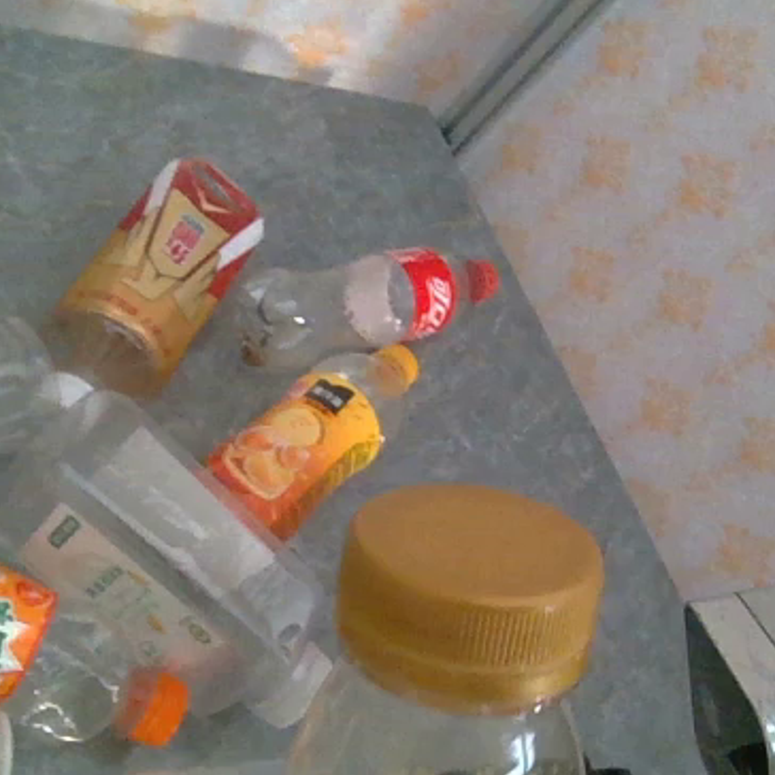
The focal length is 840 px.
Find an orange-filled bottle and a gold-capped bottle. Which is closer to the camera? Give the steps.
Orange-filled bottle: pixel (309, 435), depth ≈ 44.1 cm
Gold-capped bottle: pixel (437, 746), depth ≈ 12.5 cm
Compare the depths: 12.5 < 44.1
Closer: gold-capped bottle
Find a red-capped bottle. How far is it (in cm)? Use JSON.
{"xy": [373, 301], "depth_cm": 53.4}
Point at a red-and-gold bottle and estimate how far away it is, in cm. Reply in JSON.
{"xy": [160, 256], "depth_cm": 42.6}
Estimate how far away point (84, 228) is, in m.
0.486
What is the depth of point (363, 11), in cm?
64.5
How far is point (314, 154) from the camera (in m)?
0.651
